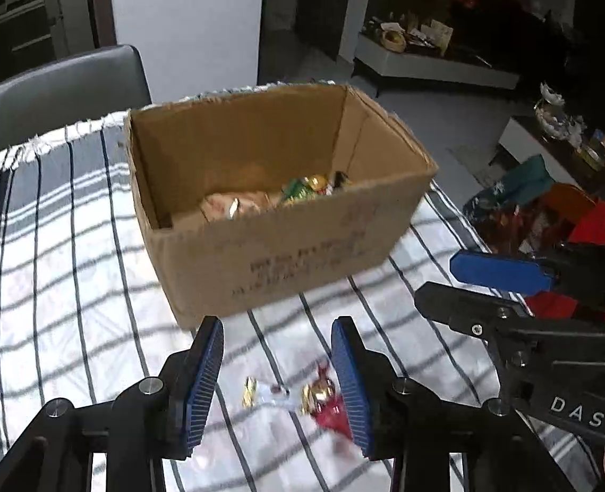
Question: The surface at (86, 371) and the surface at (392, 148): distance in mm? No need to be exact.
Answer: about 367 millimeters

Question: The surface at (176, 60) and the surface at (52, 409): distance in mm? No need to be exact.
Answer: about 1404 millimeters

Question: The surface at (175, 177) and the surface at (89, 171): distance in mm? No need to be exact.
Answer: about 205 millimeters

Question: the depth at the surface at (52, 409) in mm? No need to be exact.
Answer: about 58 millimeters

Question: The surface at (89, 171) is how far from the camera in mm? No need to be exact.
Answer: about 402 millimeters

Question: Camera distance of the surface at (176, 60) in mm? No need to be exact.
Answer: about 1116 millimeters

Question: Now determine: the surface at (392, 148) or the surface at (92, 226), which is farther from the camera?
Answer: the surface at (92, 226)

